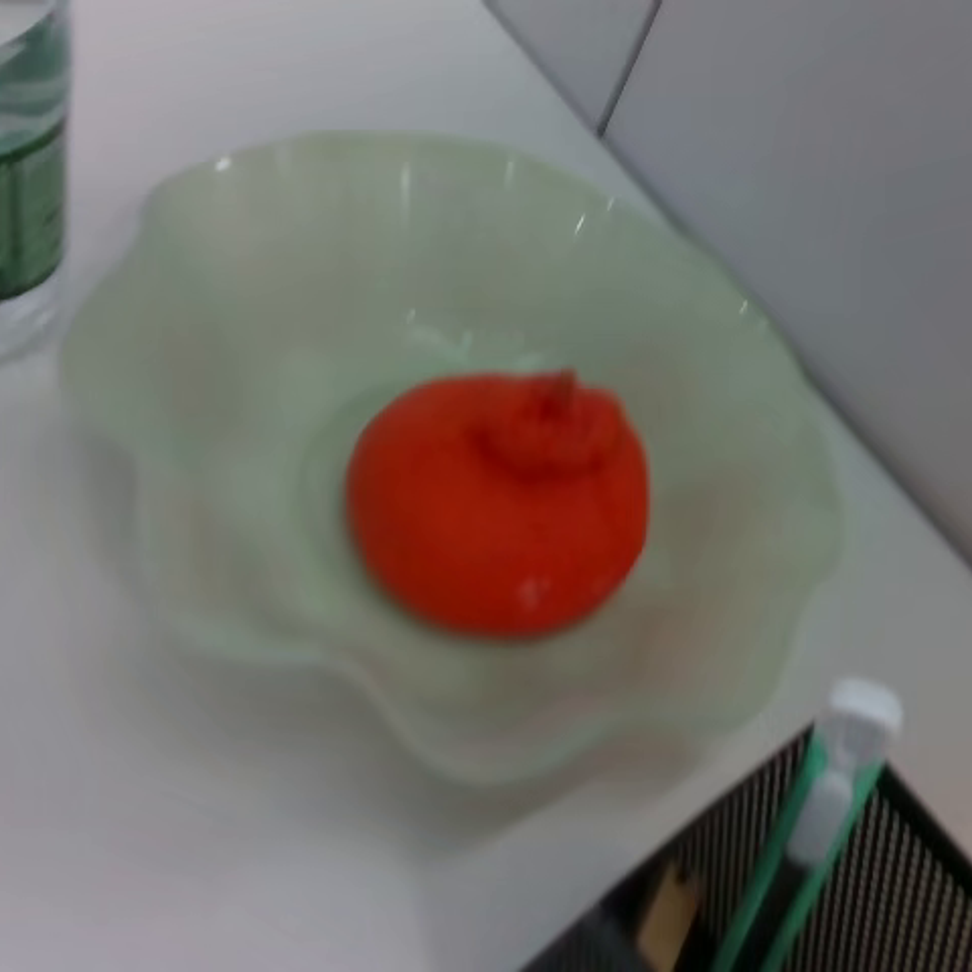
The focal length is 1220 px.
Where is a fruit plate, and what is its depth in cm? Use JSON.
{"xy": [223, 225], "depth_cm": 36.0}
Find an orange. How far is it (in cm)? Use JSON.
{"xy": [499, 501], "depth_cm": 33.6}
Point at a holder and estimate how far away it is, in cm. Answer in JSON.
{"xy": [910, 892], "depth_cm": 27.1}
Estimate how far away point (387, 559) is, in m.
0.34
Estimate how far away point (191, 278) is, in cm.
34.9
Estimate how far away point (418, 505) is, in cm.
33.6
